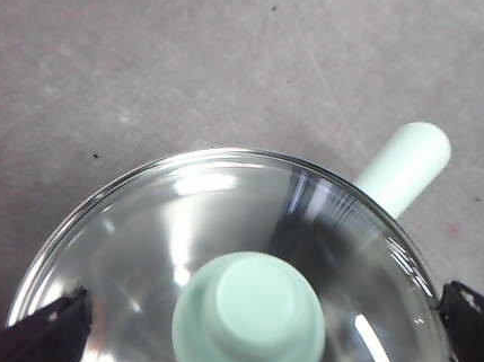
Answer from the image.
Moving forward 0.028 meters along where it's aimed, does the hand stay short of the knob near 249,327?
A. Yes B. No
B
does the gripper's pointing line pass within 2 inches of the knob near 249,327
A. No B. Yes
B
